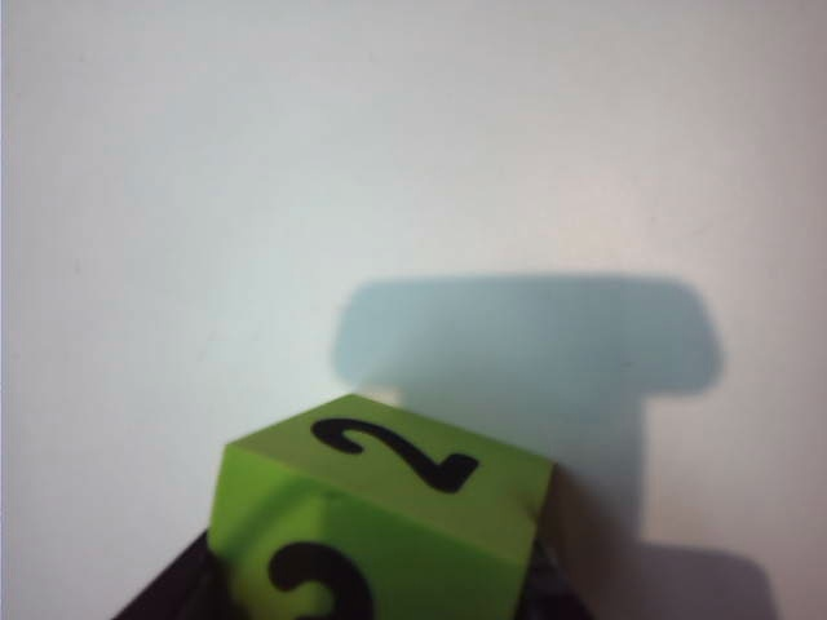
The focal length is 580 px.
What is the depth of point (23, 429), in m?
0.17
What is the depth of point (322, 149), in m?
0.14
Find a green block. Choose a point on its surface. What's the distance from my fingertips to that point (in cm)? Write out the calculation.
Where the fingertips would meet: pixel (367, 546), depth ≈ 9.5 cm
Green block: pixel (363, 509), depth ≈ 8.7 cm
Forward = object depth - fingertip depth = 8.7 - 9.5 = -0.8 cm
Right of the fingertips ≈ 0.0 cm
Down from the fingertips ≈ -0.9 cm
Total distance = √(forward² + right² + down²) = √((-0.8)² + 0.0² + (-0.9)²) = 1.2 cm
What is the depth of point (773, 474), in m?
0.12
